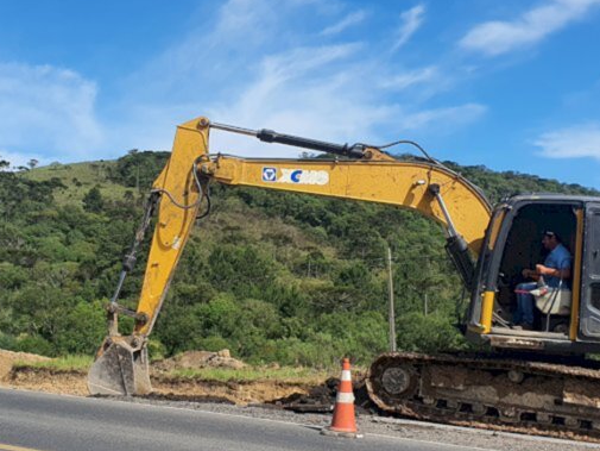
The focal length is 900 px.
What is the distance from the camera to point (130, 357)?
41.1ft

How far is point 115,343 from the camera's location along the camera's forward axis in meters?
12.6

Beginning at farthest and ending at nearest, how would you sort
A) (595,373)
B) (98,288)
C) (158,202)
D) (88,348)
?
(98,288) → (88,348) → (158,202) → (595,373)

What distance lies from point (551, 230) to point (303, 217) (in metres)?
63.8

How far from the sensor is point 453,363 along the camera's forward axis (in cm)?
1208

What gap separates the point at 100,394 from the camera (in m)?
12.7

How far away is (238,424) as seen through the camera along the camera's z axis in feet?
34.6

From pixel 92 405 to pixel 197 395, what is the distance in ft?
9.40

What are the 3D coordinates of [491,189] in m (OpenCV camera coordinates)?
(14.47, -2.71, 70.51)

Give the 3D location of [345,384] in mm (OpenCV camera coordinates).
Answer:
(498, 1801, 10273)

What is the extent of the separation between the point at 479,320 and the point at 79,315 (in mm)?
22980

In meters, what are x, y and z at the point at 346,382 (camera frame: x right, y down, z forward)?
(0.51, 1.77, 10.27)

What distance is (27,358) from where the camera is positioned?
1901 cm

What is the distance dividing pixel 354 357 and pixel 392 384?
12.7 m

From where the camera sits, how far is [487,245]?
1138 cm

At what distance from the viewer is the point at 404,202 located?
12.4 meters

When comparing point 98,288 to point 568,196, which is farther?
point 98,288

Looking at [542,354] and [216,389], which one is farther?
[216,389]

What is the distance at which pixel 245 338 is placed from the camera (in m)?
32.3

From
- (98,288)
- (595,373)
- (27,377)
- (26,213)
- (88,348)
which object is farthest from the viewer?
(26,213)

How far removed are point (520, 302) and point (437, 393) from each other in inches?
66.7

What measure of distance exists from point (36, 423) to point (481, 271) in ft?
18.5

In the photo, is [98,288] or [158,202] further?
[98,288]
